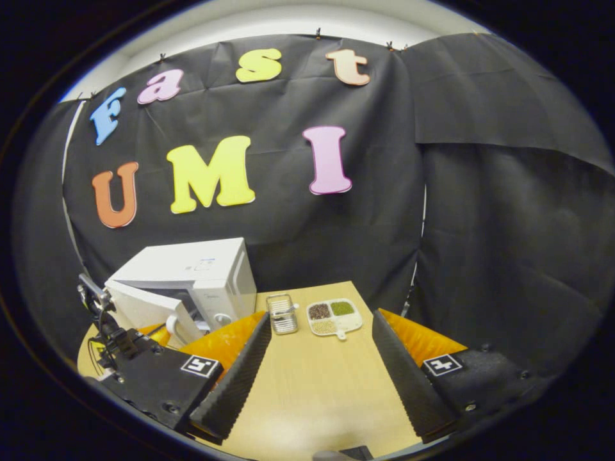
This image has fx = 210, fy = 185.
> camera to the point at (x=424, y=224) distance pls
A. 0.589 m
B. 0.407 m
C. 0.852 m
C
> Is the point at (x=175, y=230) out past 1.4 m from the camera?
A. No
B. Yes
A
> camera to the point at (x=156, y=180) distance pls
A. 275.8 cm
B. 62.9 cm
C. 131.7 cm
B
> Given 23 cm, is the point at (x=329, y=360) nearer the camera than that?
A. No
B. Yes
A
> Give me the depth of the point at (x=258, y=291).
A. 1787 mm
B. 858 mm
B
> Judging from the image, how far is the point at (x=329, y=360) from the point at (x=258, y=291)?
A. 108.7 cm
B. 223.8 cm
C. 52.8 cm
C
